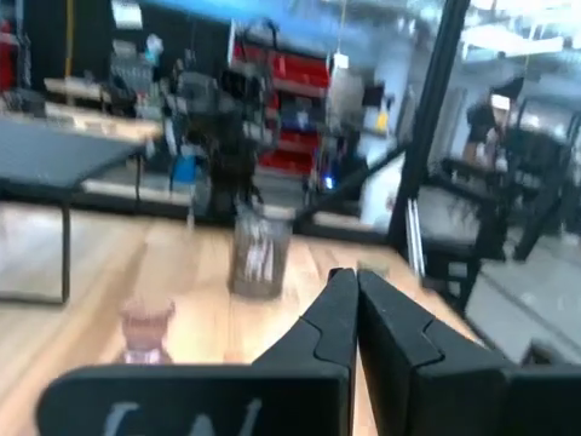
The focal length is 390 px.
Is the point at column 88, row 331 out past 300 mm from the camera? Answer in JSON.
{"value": true}

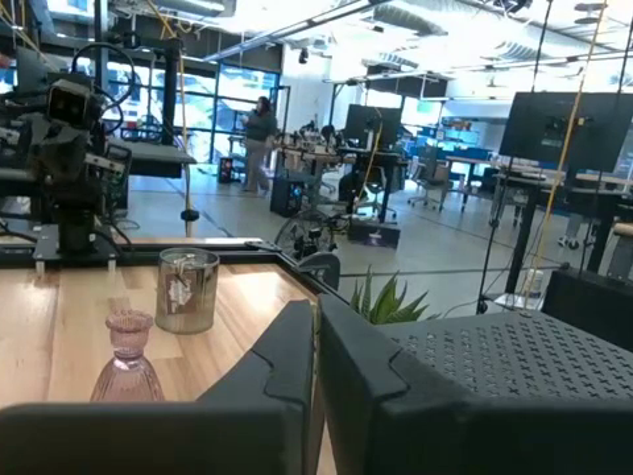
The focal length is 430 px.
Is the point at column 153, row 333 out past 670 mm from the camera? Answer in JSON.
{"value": false}

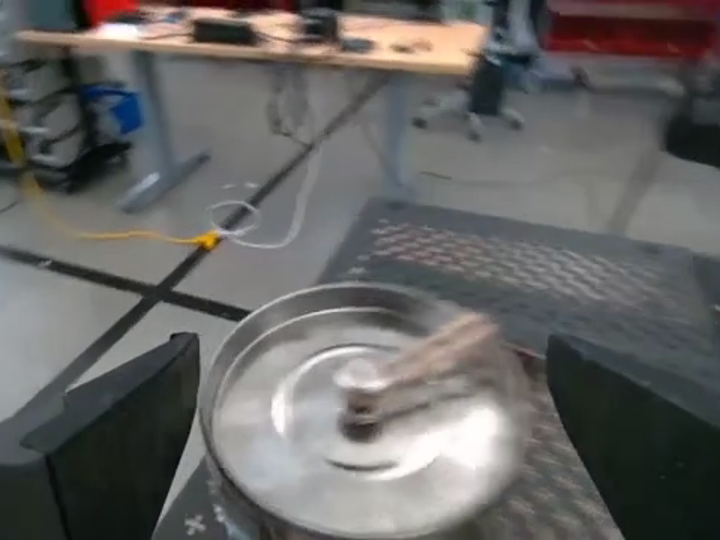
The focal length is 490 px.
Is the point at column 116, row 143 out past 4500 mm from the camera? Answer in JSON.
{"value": false}

